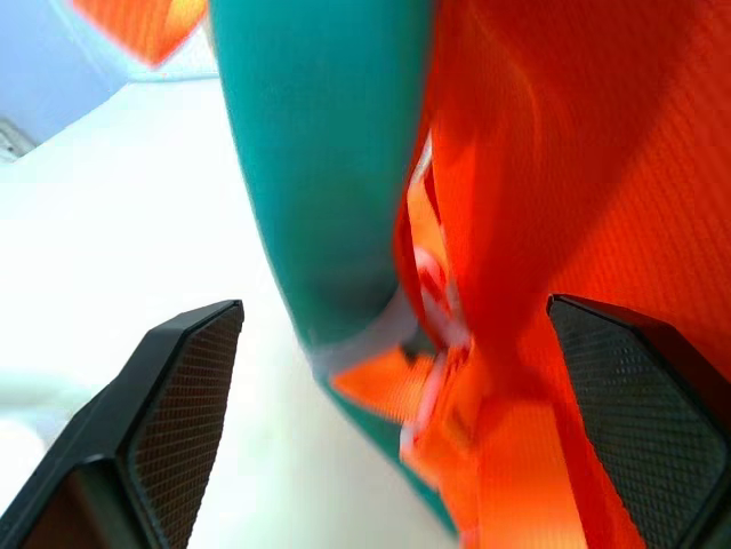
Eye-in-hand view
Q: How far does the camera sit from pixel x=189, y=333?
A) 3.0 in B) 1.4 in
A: A)
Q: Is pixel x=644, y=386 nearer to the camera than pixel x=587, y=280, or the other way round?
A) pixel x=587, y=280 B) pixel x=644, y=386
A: B)
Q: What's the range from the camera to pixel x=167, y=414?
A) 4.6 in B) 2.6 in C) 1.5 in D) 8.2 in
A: B)
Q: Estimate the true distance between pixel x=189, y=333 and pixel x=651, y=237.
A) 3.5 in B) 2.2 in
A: A)
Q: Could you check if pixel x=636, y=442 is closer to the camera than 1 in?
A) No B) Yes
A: A)
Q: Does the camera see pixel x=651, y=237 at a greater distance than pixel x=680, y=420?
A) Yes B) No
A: A)
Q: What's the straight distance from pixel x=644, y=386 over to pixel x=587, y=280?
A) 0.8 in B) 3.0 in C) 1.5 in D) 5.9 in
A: C)
